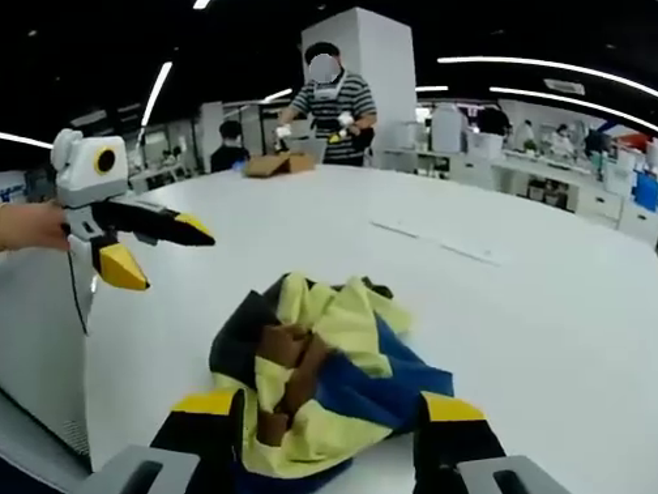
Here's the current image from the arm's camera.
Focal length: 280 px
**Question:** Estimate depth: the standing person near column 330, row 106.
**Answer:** The standing person near column 330, row 106 sits about 4.8 ft away.

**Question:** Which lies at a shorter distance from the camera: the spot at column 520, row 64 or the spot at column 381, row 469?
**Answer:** The spot at column 381, row 469.

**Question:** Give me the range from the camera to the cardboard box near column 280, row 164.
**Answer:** I'd estimate 4.2 ft.

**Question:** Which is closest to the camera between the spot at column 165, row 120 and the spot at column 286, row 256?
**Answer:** the spot at column 286, row 256

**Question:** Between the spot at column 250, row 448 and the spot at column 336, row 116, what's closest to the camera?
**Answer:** The spot at column 250, row 448 sits closer.

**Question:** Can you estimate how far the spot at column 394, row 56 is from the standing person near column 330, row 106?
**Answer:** roughly 6.7 ft

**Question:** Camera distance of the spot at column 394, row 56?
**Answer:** 8.7 ft or so.

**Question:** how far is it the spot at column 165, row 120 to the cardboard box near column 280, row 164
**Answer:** ~16.5 ft

